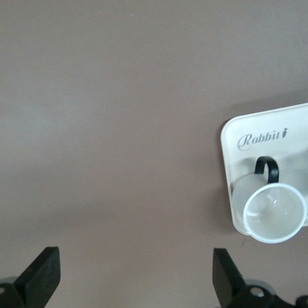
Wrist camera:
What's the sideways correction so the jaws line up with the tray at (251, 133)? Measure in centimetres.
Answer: 18.1 centimetres to the right
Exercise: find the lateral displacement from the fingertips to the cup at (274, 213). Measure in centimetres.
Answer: 23.1 centimetres to the right
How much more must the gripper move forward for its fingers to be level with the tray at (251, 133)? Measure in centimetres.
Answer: 29.5 centimetres
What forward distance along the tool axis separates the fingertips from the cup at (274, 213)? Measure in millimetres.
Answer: 300 millimetres
